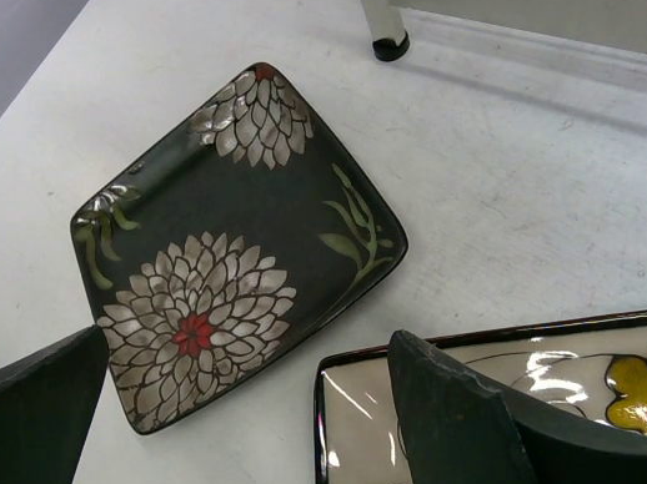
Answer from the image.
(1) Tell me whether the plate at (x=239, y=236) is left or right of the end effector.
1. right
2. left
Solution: 2
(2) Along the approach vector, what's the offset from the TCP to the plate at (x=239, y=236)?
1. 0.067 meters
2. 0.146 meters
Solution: 2
